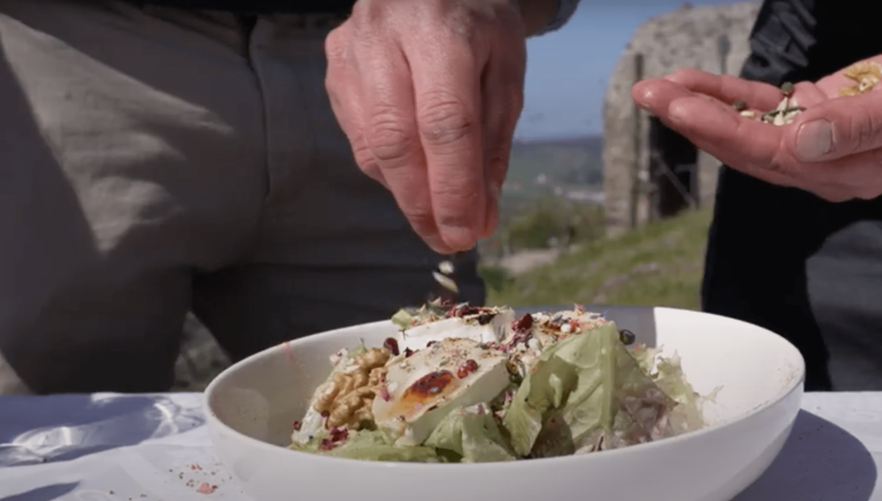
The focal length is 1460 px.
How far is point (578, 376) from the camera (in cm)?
55.3
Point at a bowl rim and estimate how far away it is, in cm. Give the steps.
Location: (497, 464)
Edges: (211, 424), (802, 389)
Size in the image = √((802 - 211)² + (424 - 389)²) = 592 px
True size ≈ 21.1 cm
Distance from the camera = focal length · true size / size in the image = 1460 · 21.1 / 592 = 52.0 cm
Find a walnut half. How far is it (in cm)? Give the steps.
Location: (353, 390)
Edges: (327, 425), (385, 348)
Size in the image = √((385 - 327)² + (425 - 348)²) = 96 px
True size ≈ 4.0 cm
Distance from the camera = focal length · true size / size in the image = 1460 · 4.0 / 96 = 60.8 cm
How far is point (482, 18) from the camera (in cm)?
67.7
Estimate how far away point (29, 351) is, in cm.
88.8
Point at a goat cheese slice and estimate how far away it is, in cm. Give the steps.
Location: (437, 386)
Edges: (375, 420), (503, 353)
Size in the image = √((503 - 375)² + (420 - 353)²) = 144 px
True size ≈ 5.5 cm
Distance from the camera = focal length · true size / size in the image = 1460 · 5.5 / 144 = 55.8 cm
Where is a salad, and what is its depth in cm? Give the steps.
Location: (495, 389)
Edges: (311, 400), (685, 382)
Size in the image = √((685 - 311)² + (400 - 382)²) = 374 px
True size ≈ 14.3 cm
Distance from the camera = focal length · true size / size in the image = 1460 · 14.3 / 374 = 55.8 cm
